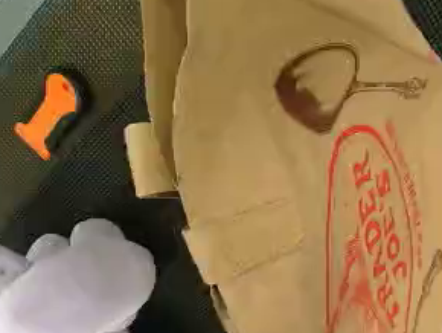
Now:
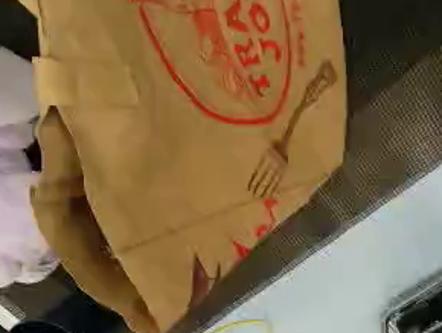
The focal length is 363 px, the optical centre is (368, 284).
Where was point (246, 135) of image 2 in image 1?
out of view
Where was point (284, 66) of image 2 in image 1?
[408, 279]
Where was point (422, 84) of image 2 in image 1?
out of view
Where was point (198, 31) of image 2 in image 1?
[357, 308]
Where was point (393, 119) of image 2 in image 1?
out of view
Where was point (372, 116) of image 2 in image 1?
out of view
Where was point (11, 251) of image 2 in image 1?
out of view
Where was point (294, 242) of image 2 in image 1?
out of view
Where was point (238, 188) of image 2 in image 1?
out of view
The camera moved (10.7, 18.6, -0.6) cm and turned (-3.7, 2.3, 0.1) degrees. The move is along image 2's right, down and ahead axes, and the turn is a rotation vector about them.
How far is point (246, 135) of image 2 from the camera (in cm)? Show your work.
In image 1: out of view, so can't triangulate
Depth by eye ≈ 30.2 cm
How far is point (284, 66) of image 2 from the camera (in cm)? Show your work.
In image 1: (408, 279)
Lens distortion: small
Without the rotation = (408, 279) rotated by (3.7, -2.3, -0.1) degrees = (393, 256)
Disparity in y = 256 − 66 = 190 px
Pixels from centre = 256 − 284 = -28 px
Depth = (focal length × move down − pixels from centre × move ahead) / disparity = (363 × 18.6 − (-28) × (-0.6)) / 190 = (6751.8 − 16.8) / 190 = 6735 / 190 = 35.4 cm
